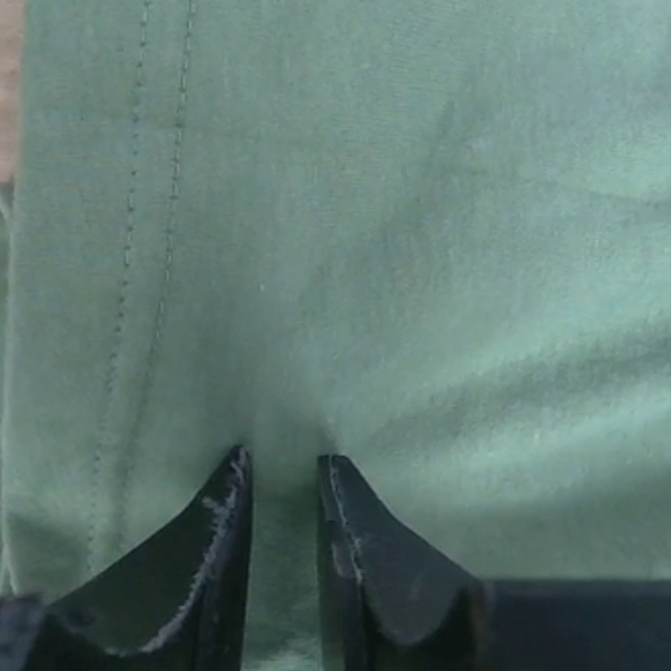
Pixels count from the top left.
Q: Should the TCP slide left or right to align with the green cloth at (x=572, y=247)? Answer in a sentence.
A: To center on the green cloth, the arm must translate right.
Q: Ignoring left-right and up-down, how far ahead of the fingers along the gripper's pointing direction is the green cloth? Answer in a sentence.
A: The gripper's remaining advance to be level with the green cloth is 31 millimetres.
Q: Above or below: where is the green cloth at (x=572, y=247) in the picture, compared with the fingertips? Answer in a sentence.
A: In the picture, the green cloth at (x=572, y=247) is above the fingertips.
